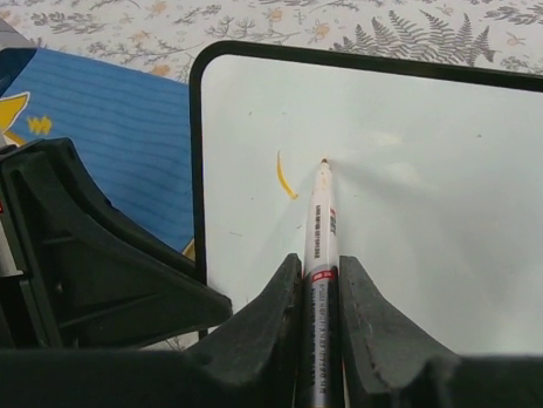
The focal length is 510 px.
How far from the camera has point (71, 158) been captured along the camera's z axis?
0.881 ft

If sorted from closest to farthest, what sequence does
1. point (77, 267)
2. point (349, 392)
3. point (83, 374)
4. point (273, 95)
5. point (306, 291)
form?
1. point (83, 374)
2. point (349, 392)
3. point (306, 291)
4. point (273, 95)
5. point (77, 267)

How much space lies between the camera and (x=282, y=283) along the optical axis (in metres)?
0.120

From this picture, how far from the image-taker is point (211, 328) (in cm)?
27.0

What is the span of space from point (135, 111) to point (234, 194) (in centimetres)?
26.8

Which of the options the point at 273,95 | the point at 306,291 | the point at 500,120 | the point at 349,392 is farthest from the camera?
the point at 273,95

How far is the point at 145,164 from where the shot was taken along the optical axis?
42.1 cm

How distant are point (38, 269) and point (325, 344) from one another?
16.7 cm

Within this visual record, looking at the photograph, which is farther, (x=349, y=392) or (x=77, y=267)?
(x=77, y=267)

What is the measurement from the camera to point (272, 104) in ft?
0.690

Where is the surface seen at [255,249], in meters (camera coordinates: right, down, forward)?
(-0.007, 0.021, 0.242)

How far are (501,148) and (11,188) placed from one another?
195 millimetres

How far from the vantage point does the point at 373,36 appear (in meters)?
0.480

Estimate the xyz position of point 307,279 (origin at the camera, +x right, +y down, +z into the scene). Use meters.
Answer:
(0.010, 0.020, 0.135)

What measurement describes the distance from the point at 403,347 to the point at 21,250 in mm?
194

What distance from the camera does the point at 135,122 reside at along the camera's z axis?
461 millimetres

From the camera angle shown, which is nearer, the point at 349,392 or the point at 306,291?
the point at 349,392

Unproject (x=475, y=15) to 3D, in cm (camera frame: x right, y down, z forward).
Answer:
(19.7, -18.1, 46.8)

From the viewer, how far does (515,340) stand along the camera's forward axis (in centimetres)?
20.0

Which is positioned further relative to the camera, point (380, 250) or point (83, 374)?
point (380, 250)

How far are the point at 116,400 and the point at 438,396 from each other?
22 millimetres

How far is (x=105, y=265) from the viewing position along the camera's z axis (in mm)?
245

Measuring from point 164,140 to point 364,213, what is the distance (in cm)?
26.2
